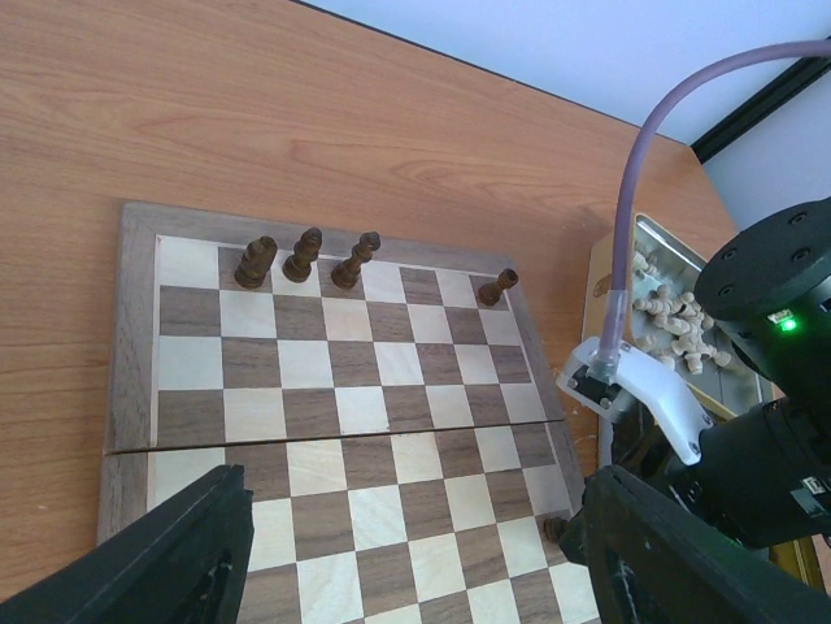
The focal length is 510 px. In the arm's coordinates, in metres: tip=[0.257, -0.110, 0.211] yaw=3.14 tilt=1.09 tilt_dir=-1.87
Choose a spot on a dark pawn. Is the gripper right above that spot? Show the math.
Dark pawn: pixel (307, 247)
Where the gripper would land: (219, 585)
Error right in the image ≈ 0.005 m
Error up in the image ≈ 0.167 m
Image right, in the arm's axes = (cos(yaw), sin(yaw)) = (cos(3.14), sin(3.14)) = (-1.000, 0.002)
Image up, in the arm's axes = (-sin(yaw), cos(yaw)) = (-0.002, -1.000)
Move = error right × image right + error up × image up = 0.005 × (-1.000, 0.002) + 0.167 × (-0.002, -1.000) = (-0.005, -0.167) m
Goal = tip + move = (0.257, -0.110) + (-0.005, -0.167) = (0.252, -0.277) m
Distance to move = √((-0.005)² + (-0.167)²) = 0.167 m
Lined up (within 0.02 m)? 0.167 ≥ 0.02, so no
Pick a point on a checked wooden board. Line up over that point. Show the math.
Checked wooden board: pixel (408, 475)
Where the gripper would land: (219, 585)
Error right in the image ≈ 0.089 m
Error up in the image ≈ 0.058 m
Image right, in the arm's axes = (cos(yaw), sin(yaw)) = (cos(3.14), sin(3.14)) = (-1.000, 0.002)
Image up, in the arm's axes = (-sin(yaw), cos(yaw)) = (-0.002, -1.000)
Move = error right × image right + error up × image up = 0.089 × (-1.000, 0.002) + 0.058 × (-0.002, -1.000) = (-0.089, -0.058) m
Goal = tip + move = (0.257, -0.110) + (-0.089, -0.058) = (0.168, -0.168) m
Distance to move = √((-0.089)² + (-0.058)²) = 0.106 m
Lined up already (within 0.02 m)? 0.106 ≥ 0.02, so no
